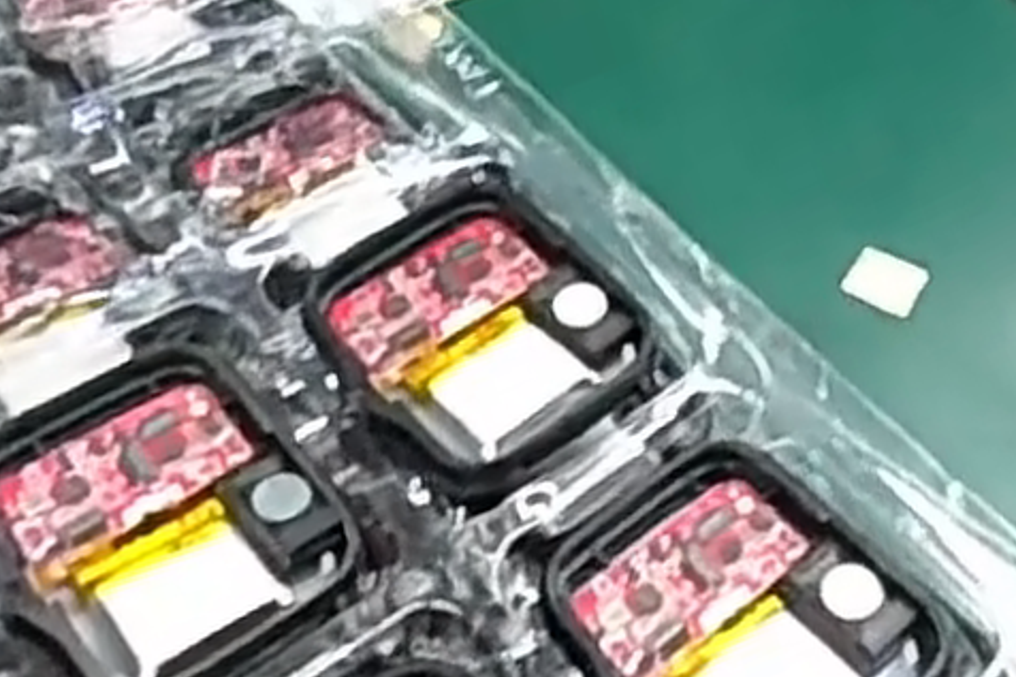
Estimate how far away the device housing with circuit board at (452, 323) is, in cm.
21.6
